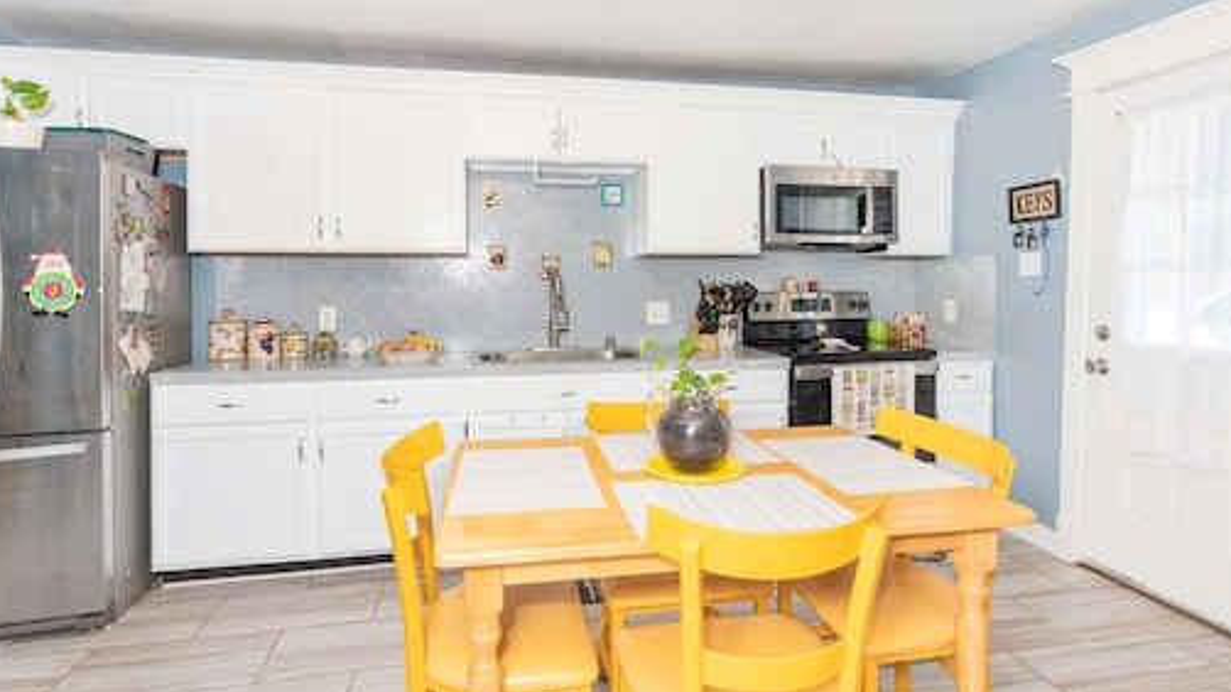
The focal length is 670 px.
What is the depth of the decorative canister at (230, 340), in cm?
317.4
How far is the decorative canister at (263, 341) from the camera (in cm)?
320.5
